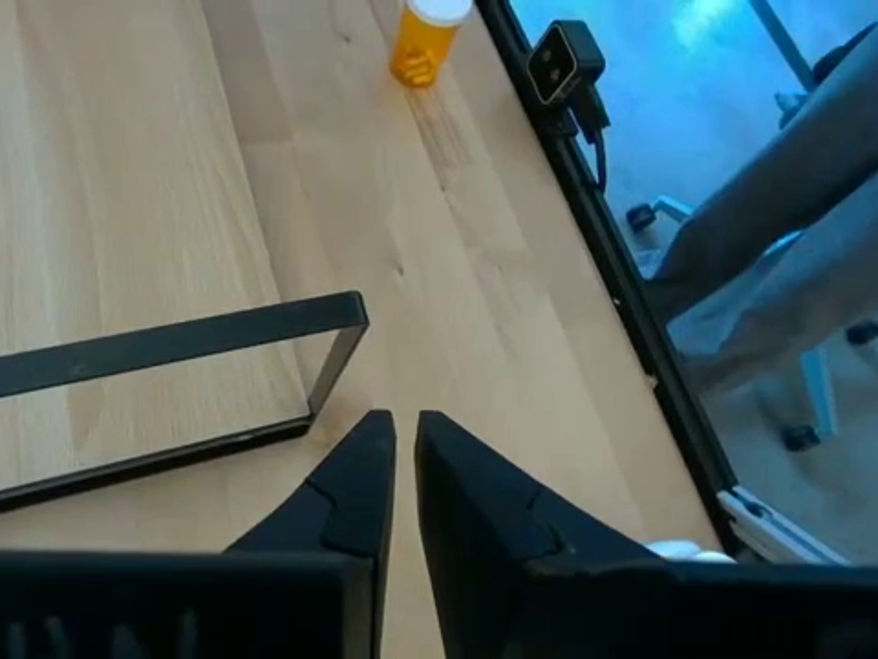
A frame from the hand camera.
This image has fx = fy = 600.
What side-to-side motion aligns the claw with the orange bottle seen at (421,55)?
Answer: Close to 0.039 m to the right.
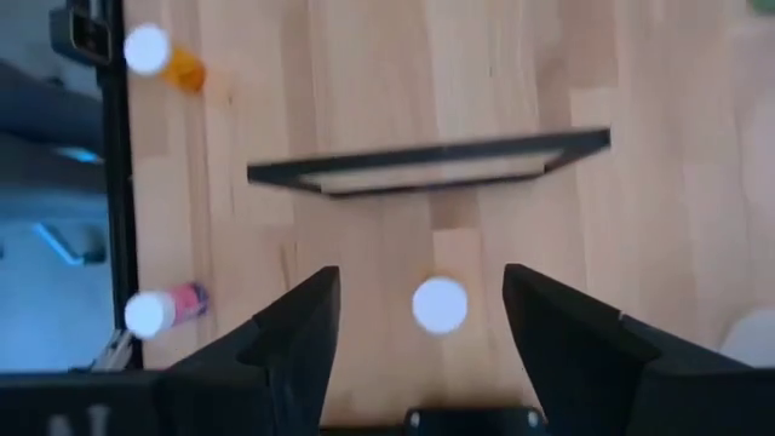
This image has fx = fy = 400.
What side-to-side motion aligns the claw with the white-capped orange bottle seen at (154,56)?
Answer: Close to 0.233 m to the left.
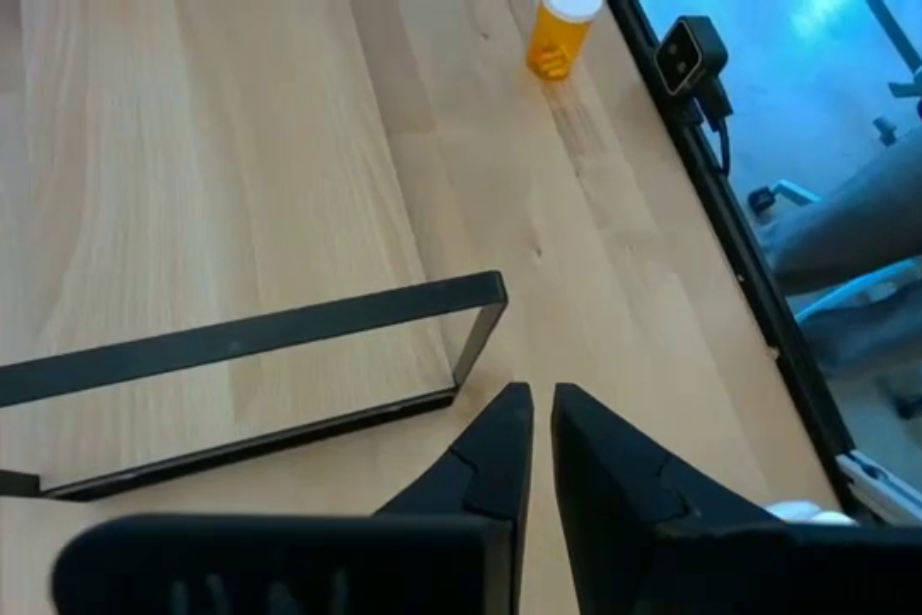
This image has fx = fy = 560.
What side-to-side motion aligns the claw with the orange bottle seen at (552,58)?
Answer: Close to 0.036 m to the right.
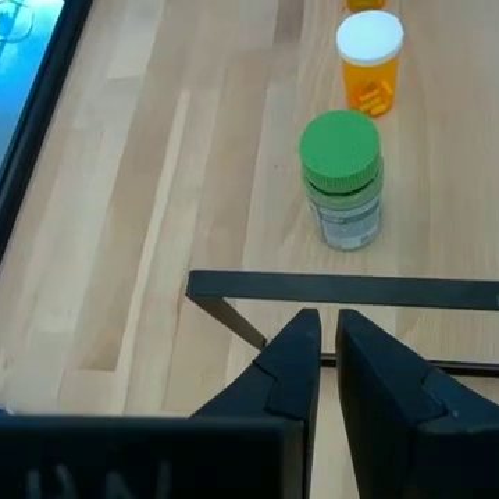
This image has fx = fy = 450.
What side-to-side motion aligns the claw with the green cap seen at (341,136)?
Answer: Close to 0.018 m to the right.
